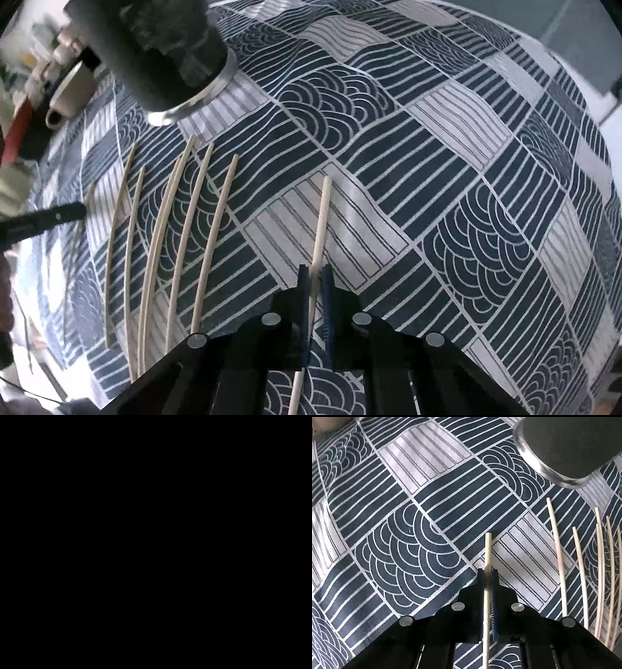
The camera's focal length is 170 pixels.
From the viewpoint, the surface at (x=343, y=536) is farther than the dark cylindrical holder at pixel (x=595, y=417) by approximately 0.052 m.
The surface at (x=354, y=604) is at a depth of 0.113 m.
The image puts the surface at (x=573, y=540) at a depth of 0.146 m.
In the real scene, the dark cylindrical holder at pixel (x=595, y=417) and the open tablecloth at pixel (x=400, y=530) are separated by 0.181 m, point to point.
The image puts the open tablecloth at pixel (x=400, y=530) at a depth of 0.129 m.
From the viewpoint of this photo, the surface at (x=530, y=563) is 0.137 m away.
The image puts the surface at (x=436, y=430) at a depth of 0.150 m.
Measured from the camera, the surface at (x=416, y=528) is 0.131 m away.
